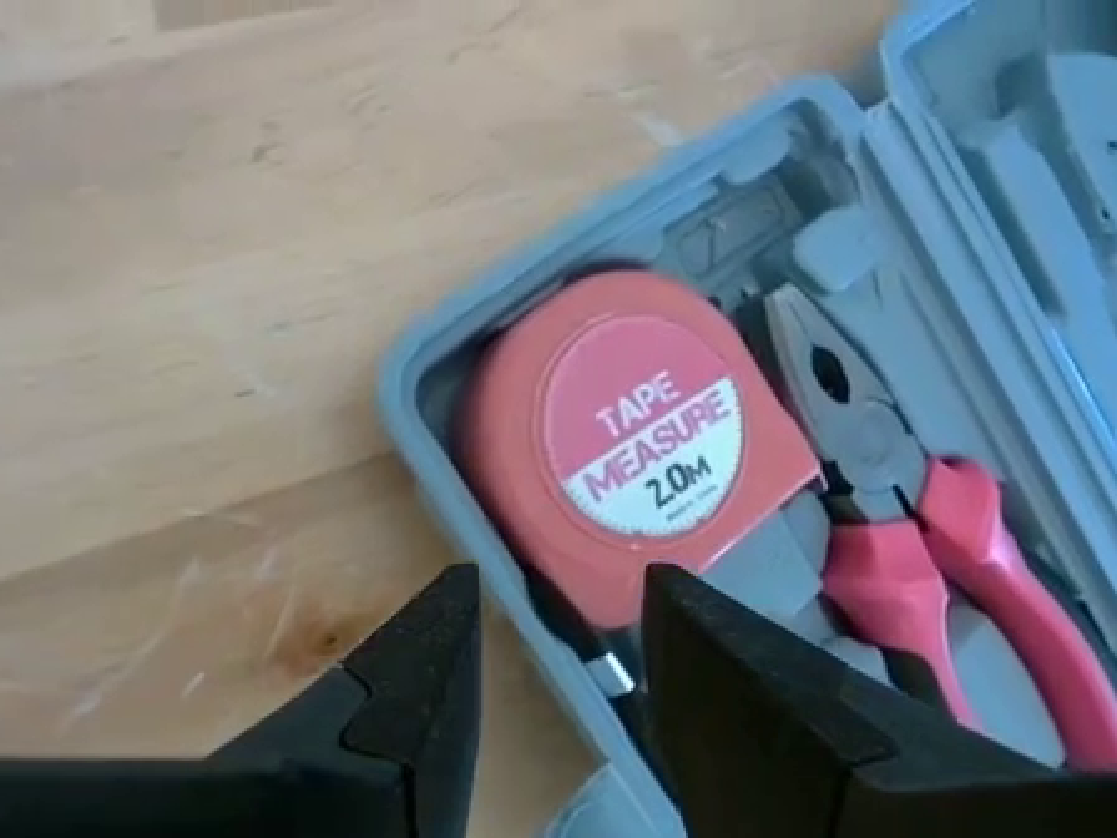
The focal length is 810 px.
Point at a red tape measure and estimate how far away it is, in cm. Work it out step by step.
Position in the image: (644, 450)
Edges: (522, 315), (719, 557)
Size in the image = √((719 - 522)² + (557 - 315)²) = 312 px
Real size ≈ 5.8 cm
Distance = focal length × real size / size in the image = 810 × 5.8 / 312 = 15.1 cm
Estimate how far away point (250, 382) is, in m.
0.154
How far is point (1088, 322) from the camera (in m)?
0.200
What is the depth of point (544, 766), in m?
0.168
